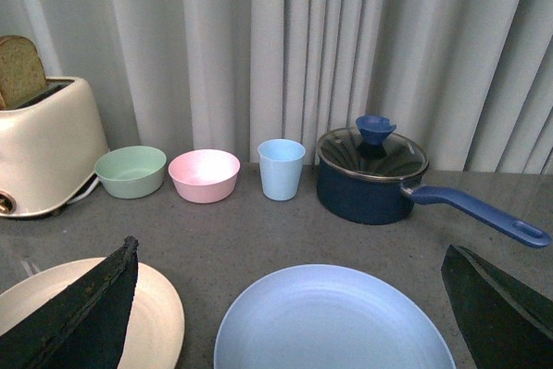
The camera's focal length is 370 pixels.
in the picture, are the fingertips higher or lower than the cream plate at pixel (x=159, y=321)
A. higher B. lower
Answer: A.
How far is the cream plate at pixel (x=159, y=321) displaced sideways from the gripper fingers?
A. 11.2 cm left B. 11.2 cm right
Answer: A.
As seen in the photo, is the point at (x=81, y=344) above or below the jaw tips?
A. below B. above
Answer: A.
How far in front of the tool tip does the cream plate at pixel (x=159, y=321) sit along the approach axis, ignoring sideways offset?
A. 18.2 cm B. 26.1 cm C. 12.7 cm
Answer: A.
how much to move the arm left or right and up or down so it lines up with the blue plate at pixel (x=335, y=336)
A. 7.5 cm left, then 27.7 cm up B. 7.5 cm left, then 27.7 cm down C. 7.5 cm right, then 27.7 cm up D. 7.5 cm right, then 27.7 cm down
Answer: D.
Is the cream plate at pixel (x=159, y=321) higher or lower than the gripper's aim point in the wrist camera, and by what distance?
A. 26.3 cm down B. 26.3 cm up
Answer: A.
